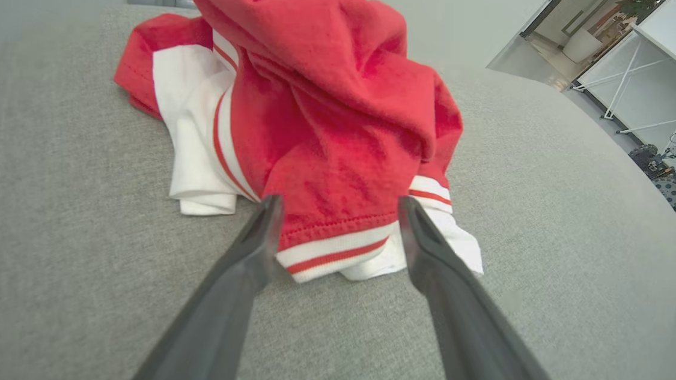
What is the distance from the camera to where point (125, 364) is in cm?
10.9

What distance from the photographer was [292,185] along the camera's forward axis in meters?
0.117

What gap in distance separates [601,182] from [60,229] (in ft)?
1.831

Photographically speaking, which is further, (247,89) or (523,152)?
(523,152)

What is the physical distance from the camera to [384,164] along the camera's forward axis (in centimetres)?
11.9

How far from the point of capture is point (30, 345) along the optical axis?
10.7cm

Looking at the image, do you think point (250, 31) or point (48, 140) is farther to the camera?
point (48, 140)

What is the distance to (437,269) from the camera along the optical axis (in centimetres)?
7.7

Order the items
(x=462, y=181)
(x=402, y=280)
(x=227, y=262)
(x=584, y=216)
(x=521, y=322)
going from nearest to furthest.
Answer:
1. (x=227, y=262)
2. (x=402, y=280)
3. (x=521, y=322)
4. (x=462, y=181)
5. (x=584, y=216)

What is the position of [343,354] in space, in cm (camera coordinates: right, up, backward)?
(0.2, -7.3, -13.2)

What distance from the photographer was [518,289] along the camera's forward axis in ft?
0.663

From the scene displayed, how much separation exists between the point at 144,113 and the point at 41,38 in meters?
0.103

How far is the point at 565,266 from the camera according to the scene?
0.243m

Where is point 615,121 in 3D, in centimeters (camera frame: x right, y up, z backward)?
(273.9, 67.6, -286.0)

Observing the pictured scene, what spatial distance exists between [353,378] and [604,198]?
41.7cm

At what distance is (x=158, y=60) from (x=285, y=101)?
3.78 inches

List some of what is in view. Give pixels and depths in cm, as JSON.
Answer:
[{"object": "red garment", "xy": [336, 114], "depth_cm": 11.5}]

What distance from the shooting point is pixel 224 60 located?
0.172m
